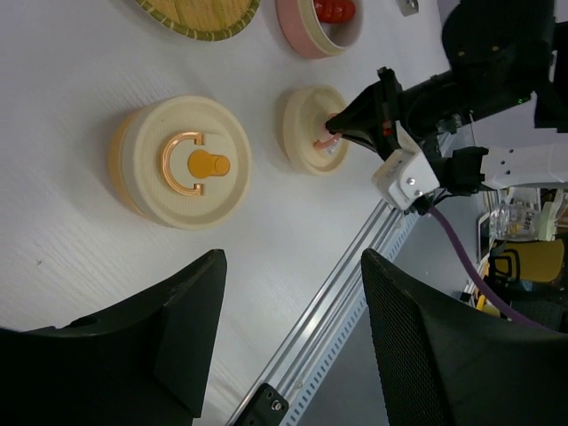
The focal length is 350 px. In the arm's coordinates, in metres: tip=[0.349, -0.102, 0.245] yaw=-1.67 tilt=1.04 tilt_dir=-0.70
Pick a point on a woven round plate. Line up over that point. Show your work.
Woven round plate: pixel (200, 19)
Going straight down, the gripper lands at: (120, 220)
Error right in the image ~ 0.074 m
Error up in the image ~ 0.193 m
Image right, in the arm's axes = (cos(yaw), sin(yaw)) = (cos(-1.67), sin(-1.67)) = (-0.099, -0.995)
Image up, in the arm's axes = (-sin(yaw), cos(yaw)) = (0.995, -0.099)
Move = error right * image right + error up * image up = 0.074 * (-0.099, -0.995) + 0.193 * (0.995, -0.099) = (0.185, -0.093) m
New position = tip + move = (0.349, -0.102) + (0.185, -0.093) = (0.534, -0.195) m
Length of the move = sqrt(0.185**2 + (-0.093)**2) = 0.207 m
Lined up before moving (within 0.02 m)? 0.207 >= 0.02, so no
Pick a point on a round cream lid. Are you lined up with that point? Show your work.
Round cream lid: pixel (186, 161)
Going straight down, the gripper lands at: (120, 220)
Error right in the image ~ 0.035 m
Error up in the image ~ 0.051 m
Image right, in the arm's axes = (cos(yaw), sin(yaw)) = (cos(-1.67), sin(-1.67)) = (-0.099, -0.995)
Image up, in the arm's axes = (-sin(yaw), cos(yaw)) = (0.995, -0.099)
Move = error right * image right + error up * image up = 0.035 * (-0.099, -0.995) + 0.051 * (0.995, -0.099) = (0.047, -0.040) m
New position = tip + move = (0.349, -0.102) + (0.047, -0.040) = (0.396, -0.142) m
Length of the move = sqrt(0.047**2 + (-0.040)**2) = 0.062 m
Lined up (within 0.02 m)? 0.062 >= 0.02, so no
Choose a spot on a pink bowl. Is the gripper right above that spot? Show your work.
Pink bowl: pixel (306, 35)
Going straight down, the gripper lands at: (120, 220)
Error right in the image ~ 0.204 m
Error up in the image ~ 0.210 m
Image right, in the arm's axes = (cos(yaw), sin(yaw)) = (cos(-1.67), sin(-1.67)) = (-0.099, -0.995)
Image up, in the arm's axes = (-sin(yaw), cos(yaw)) = (0.995, -0.099)
Move = error right * image right + error up * image up = 0.204 * (-0.099, -0.995) + 0.210 * (0.995, -0.099) = (0.189, -0.224) m
New position = tip + move = (0.349, -0.102) + (0.189, -0.224) = (0.538, -0.326) m
Length of the move = sqrt(0.189**2 + (-0.224)**2) = 0.293 m
Lined up (within 0.02 m)? 0.293 >= 0.02, so no
